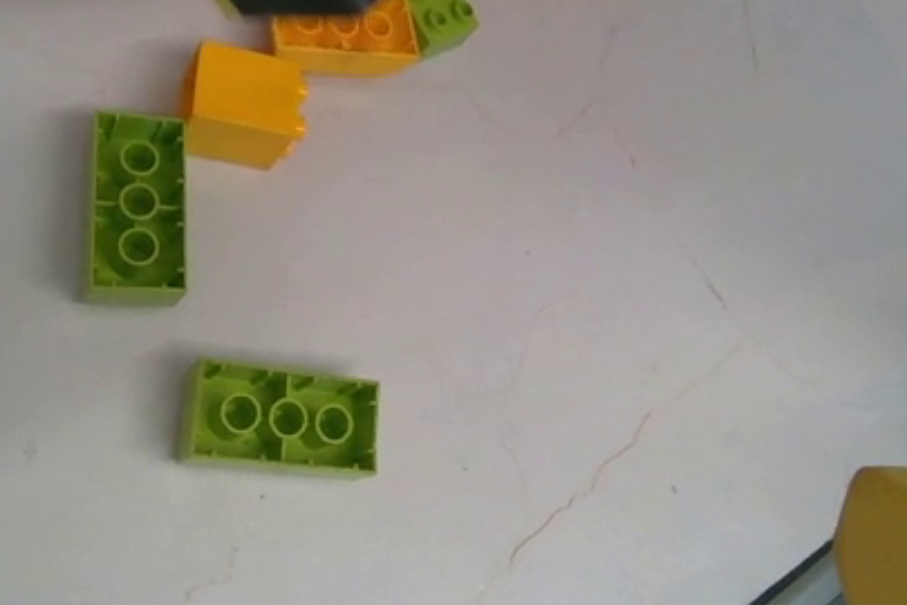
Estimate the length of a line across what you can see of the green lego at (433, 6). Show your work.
Physical size ≈ 2.5 cm
Edge pixels: (413, 11), (466, 0)
Size in the image = √((466 - 413)² + (11 - 0)²) = 54 px
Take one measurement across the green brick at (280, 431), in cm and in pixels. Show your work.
Physical size ≈ 3.1 cm
Edge pixels: (276, 467), (287, 369)
Size in the image = √((287 - 276)² + (467 - 369)²) = 99 px
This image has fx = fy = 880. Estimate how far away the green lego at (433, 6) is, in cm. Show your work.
Distance = focal length · physical size / size in the image = 880 · 2.5 / 54 = 40.7 cm
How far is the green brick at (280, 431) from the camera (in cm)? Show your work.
Distance = focal length · physical size / size in the image = 880 · 3.1 / 99 = 27.6 cm
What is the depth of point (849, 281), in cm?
46.9
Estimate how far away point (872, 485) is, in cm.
8.8
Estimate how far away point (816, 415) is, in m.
0.421
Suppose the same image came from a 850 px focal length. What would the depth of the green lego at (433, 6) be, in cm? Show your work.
Distance = focal length · physical size / size in the image = 850 · 2.5 / 54 = 39.4 cm
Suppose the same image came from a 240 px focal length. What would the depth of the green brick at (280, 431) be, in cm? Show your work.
Distance = focal length · physical size / size in the image = 240 · 3.1 / 99 = 7.5 cm
